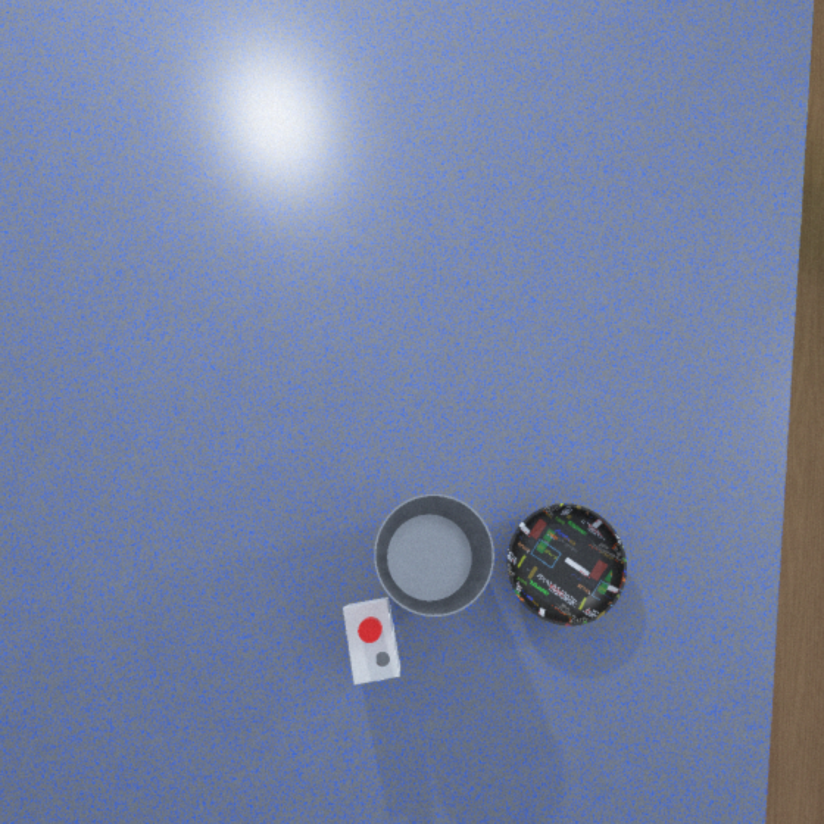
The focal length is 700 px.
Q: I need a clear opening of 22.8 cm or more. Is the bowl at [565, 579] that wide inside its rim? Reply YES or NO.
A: NO
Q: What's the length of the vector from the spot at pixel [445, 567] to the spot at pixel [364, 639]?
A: 12.8 cm
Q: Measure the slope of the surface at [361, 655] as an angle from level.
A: 0°
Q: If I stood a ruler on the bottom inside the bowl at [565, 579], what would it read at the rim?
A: 2.2 cm
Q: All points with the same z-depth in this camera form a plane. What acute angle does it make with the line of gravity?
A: 77°
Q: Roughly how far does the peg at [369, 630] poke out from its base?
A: 2.6 cm
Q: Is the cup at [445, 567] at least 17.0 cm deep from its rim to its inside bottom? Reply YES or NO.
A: NO
